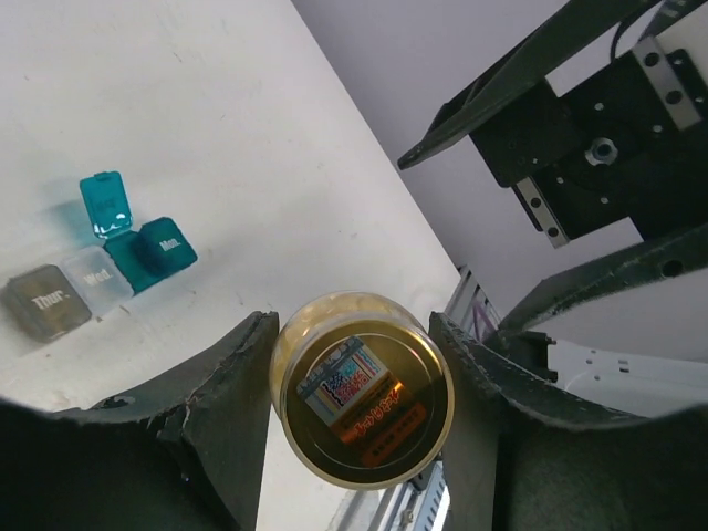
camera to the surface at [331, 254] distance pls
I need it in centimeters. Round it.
approx. 48 centimeters
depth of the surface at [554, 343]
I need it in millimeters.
approx. 430 millimeters
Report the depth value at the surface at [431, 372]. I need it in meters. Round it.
approx. 0.11 meters
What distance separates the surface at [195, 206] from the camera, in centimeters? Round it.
approx. 37 centimeters
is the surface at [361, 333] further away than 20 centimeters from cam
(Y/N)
N
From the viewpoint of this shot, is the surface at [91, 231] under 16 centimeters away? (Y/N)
N
